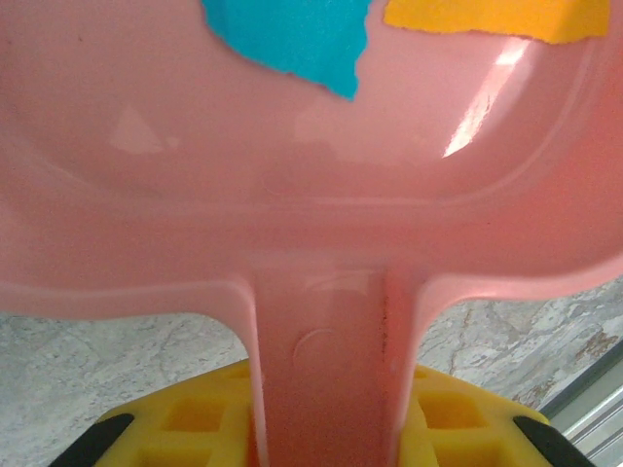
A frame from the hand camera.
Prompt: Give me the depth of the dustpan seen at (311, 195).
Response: about 3.3 inches

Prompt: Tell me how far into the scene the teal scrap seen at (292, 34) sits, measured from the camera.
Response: about 2.9 inches

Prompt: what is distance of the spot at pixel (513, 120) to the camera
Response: about 3.3 inches

